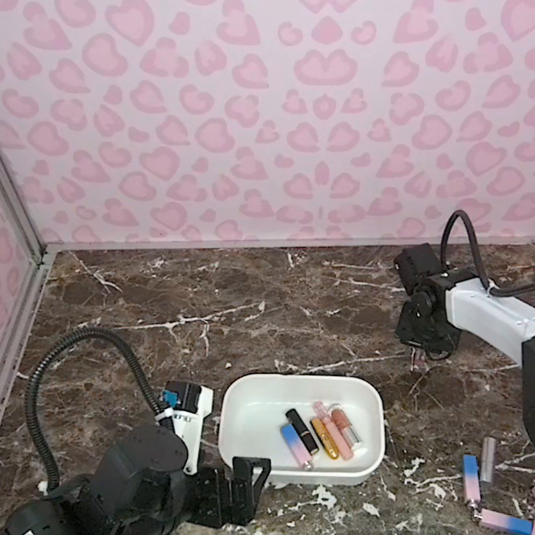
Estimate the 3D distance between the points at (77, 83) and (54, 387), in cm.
51.7
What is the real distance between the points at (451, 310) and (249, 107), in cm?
51.6
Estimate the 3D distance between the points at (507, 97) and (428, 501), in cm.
68.4
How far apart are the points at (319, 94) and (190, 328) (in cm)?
47.7
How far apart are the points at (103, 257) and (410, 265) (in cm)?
65.4
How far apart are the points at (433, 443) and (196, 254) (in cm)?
59.5
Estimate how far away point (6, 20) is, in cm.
92.4
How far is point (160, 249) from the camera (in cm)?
124.8
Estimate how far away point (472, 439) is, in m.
0.959
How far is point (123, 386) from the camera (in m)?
1.035
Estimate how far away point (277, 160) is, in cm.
112.8
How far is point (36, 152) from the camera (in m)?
1.107
